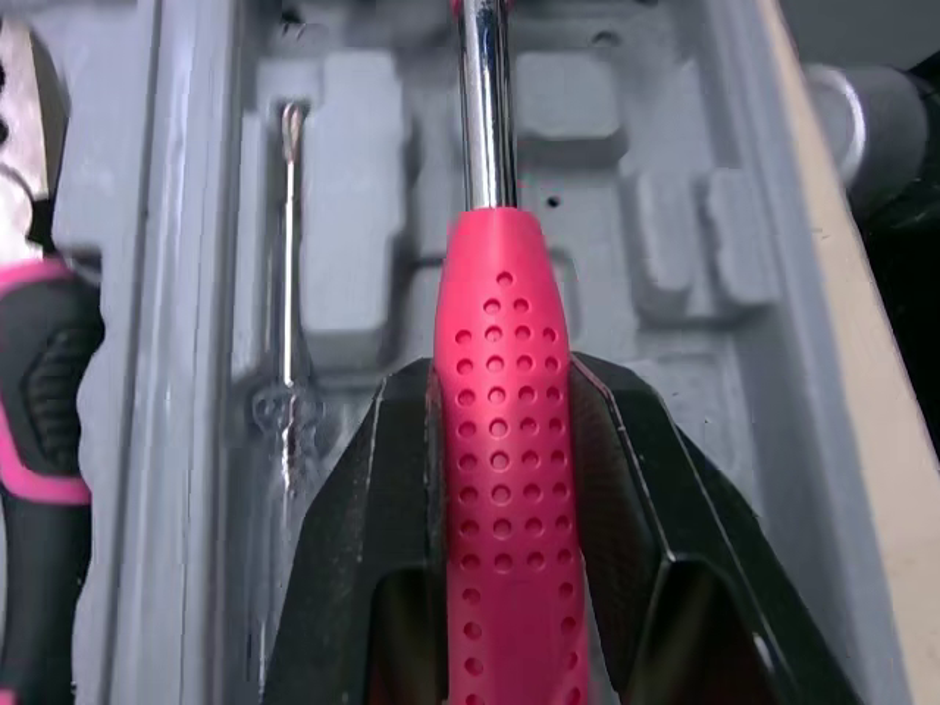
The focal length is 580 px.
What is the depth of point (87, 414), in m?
0.100
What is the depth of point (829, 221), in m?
0.118
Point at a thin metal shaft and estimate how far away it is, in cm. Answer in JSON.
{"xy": [488, 135], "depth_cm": 11.0}
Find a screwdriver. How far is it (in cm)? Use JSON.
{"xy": [517, 635], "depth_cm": 8.1}
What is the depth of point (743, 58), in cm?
12.9
